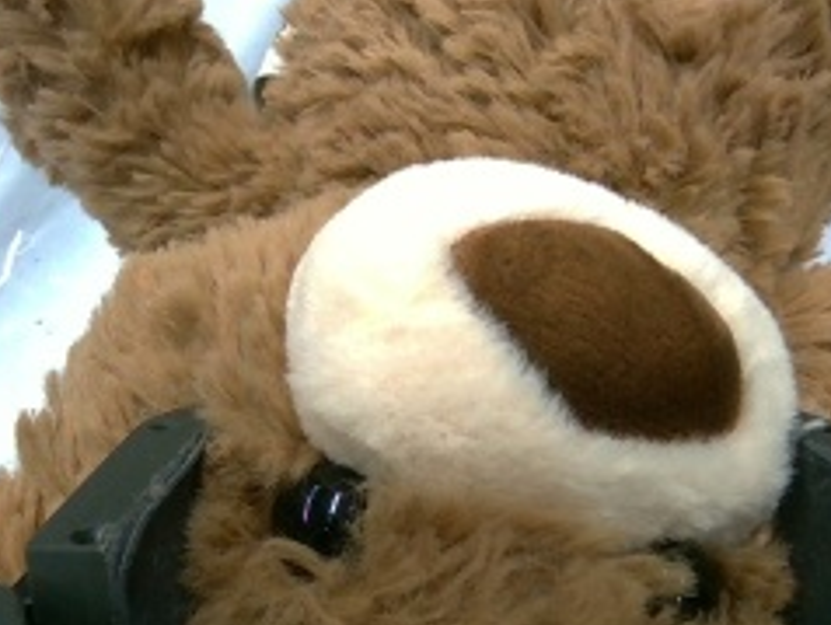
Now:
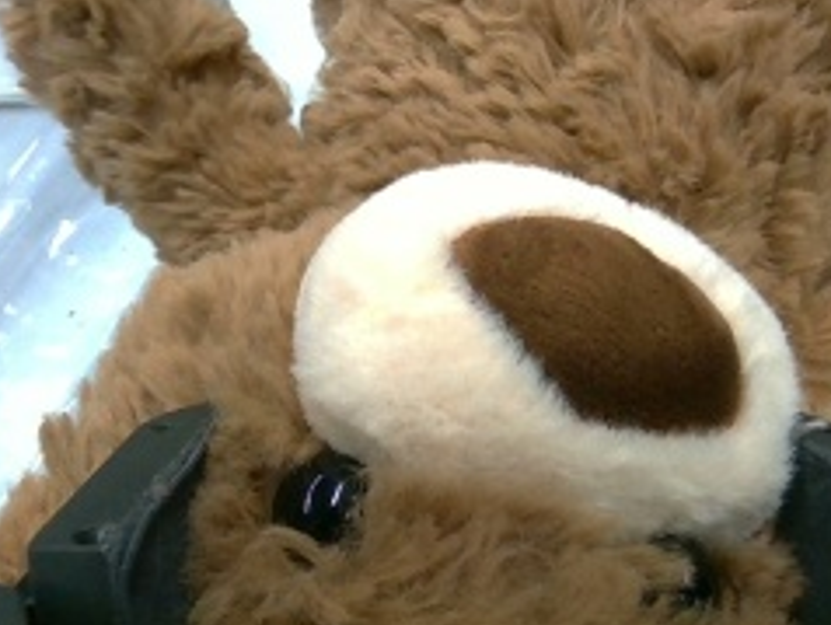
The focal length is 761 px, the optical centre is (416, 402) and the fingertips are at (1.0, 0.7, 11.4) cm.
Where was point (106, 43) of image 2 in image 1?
[51, 16]
